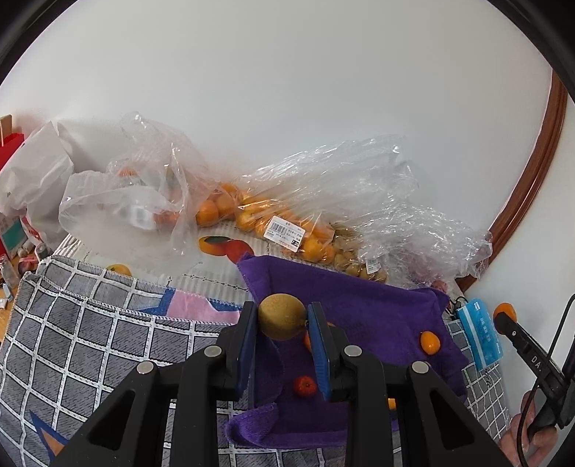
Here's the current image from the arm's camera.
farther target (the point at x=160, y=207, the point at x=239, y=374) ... The point at x=160, y=207
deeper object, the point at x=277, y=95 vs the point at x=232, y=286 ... The point at x=277, y=95
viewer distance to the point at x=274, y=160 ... 37.1 cm
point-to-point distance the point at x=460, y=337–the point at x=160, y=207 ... 53.9 cm
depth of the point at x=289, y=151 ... 36.6 cm
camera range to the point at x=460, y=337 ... 31.7 cm
